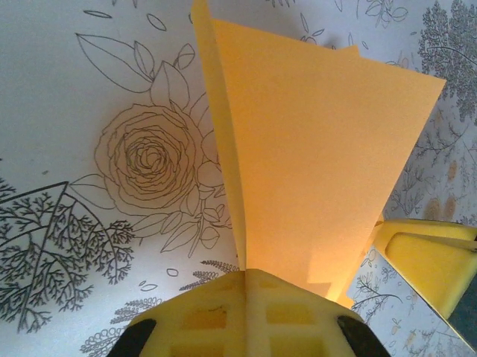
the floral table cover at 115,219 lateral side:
left
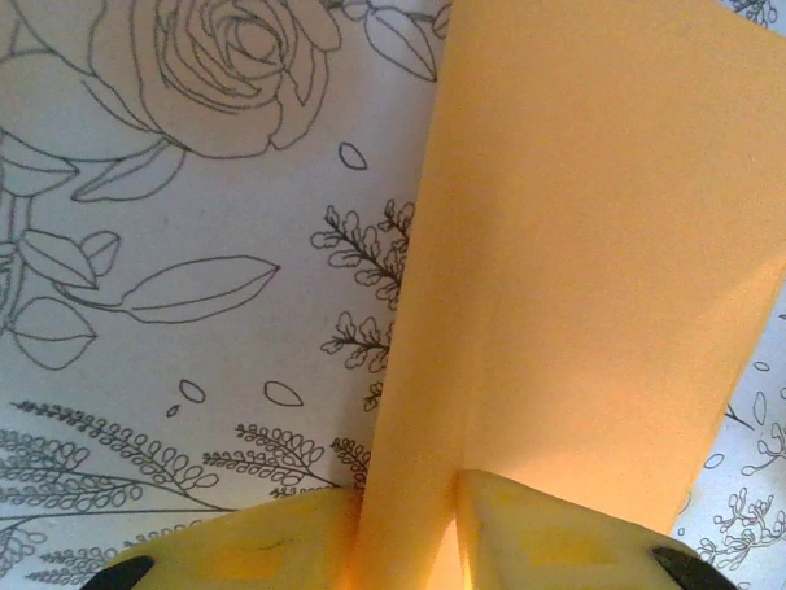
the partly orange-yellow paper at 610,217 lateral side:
right
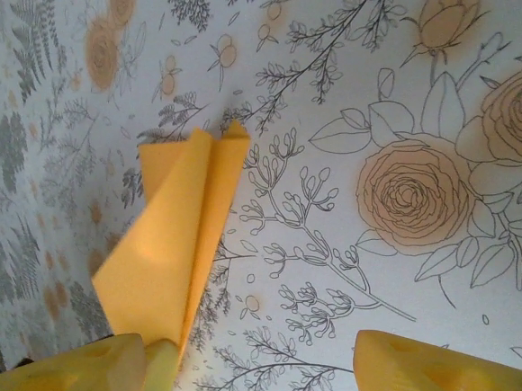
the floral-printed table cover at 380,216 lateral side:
right
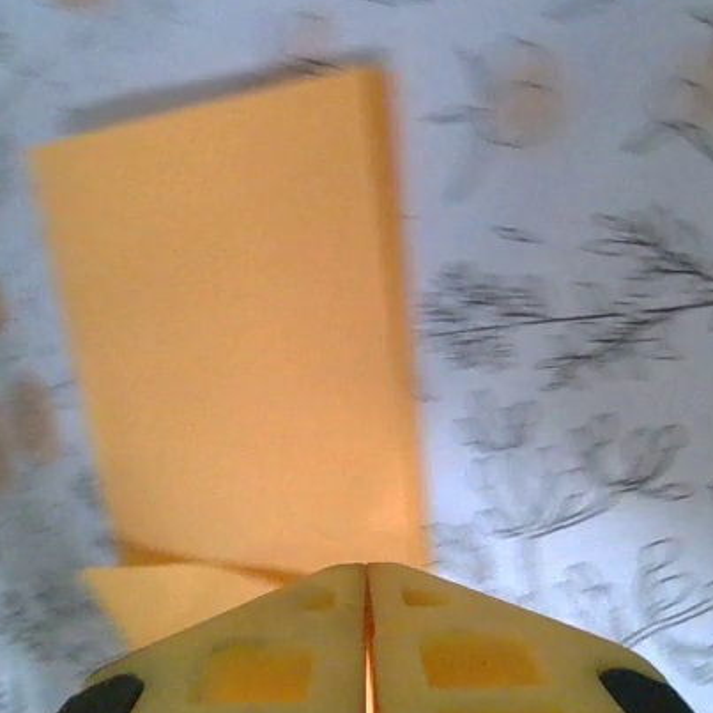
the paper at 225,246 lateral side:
left
